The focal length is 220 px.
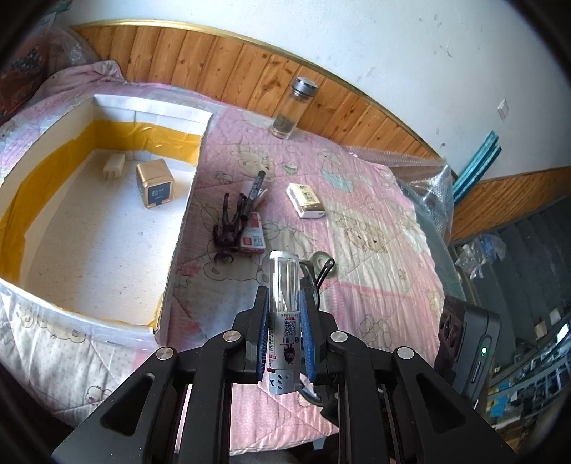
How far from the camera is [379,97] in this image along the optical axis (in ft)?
1.98

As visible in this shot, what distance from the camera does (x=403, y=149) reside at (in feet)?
2.52

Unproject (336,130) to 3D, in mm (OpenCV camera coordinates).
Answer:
(193, -382, 712)

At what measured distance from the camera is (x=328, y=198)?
50.5 centimetres

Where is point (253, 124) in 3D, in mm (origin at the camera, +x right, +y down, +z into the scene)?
(-83, -321, 569)

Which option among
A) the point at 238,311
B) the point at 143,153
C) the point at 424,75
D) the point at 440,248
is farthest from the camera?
the point at 440,248

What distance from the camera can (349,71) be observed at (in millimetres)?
535

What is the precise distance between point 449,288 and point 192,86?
105.3 cm

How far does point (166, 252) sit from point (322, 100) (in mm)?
655

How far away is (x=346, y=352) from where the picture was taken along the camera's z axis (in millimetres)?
69

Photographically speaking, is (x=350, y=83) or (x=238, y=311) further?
(x=350, y=83)

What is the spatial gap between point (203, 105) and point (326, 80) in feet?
1.26

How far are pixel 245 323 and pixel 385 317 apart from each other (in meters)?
0.37

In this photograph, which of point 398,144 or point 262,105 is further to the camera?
point 398,144

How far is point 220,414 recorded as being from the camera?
0.136ft

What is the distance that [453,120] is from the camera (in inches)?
24.76

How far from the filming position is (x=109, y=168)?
259mm

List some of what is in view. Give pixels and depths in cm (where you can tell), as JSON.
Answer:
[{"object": "clear-capped tube", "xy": [284, 286]}, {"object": "white plug", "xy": [114, 166], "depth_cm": 26.4}, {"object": "glass jar", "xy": [291, 107]}, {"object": "gold cube", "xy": [156, 185], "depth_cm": 25.8}, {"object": "white box", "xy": [119, 238], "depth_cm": 23.3}]
